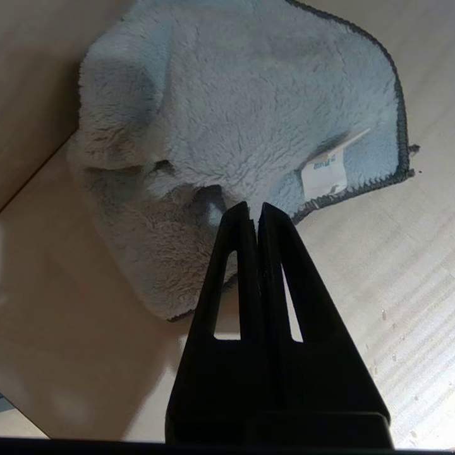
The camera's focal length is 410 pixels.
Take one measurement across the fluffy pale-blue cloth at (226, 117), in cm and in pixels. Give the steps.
Actual size ~ 13.6 cm
Edge pixels: (87, 203), (366, 32)
Size in the image = sqrt((366 - 87)**2 + (203 - 32)**2) = 327 px
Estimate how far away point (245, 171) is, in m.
0.143
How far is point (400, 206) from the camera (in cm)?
20.5
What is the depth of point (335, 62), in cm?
15.0
